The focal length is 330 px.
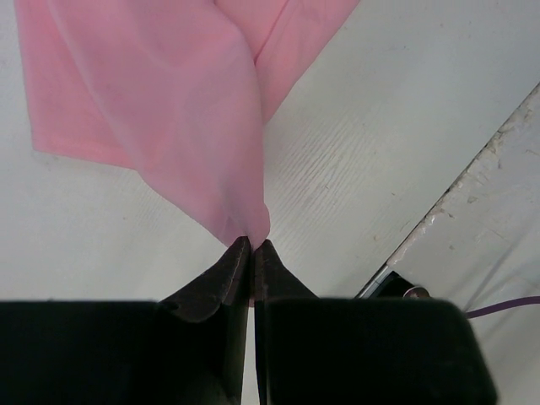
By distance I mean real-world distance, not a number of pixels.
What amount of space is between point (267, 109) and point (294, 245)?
0.434 feet

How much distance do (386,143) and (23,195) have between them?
1.121ft

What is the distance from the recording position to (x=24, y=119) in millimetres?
286

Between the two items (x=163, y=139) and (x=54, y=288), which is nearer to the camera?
(x=163, y=139)

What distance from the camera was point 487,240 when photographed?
0.34 m

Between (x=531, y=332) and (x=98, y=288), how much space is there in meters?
0.48

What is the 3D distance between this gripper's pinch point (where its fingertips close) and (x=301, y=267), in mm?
195

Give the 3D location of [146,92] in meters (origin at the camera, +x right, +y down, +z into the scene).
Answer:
(-0.098, -0.094, 0.268)

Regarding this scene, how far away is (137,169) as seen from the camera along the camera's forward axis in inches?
11.56

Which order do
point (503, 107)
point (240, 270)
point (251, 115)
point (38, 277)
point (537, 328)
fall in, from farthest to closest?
1. point (537, 328)
2. point (38, 277)
3. point (503, 107)
4. point (251, 115)
5. point (240, 270)

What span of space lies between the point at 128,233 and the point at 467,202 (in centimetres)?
33.4

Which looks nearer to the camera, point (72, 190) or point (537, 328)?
point (72, 190)

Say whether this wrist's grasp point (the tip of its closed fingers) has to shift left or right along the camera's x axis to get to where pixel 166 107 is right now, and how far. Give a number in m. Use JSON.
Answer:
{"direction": "left", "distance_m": 0.076}

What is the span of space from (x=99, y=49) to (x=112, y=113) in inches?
1.94

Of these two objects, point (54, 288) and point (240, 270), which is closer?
point (240, 270)

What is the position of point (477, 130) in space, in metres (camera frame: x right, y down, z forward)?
(0.198, -0.072, 0.304)

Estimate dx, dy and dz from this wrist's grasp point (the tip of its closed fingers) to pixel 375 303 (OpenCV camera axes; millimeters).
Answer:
(17, -7, -115)

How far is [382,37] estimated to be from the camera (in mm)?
280

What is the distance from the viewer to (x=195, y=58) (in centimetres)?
26.1

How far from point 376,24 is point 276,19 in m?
0.09

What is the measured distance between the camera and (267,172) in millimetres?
308

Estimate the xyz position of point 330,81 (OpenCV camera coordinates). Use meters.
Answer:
(0.056, -0.111, 0.288)

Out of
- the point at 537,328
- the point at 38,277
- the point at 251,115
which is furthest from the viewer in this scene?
the point at 537,328

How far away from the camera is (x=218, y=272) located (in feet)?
0.33

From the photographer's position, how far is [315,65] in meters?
0.28

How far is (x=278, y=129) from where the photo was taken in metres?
0.30

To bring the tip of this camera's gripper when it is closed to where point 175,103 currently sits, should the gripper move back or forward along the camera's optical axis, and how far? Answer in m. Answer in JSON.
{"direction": "forward", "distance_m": 0.119}
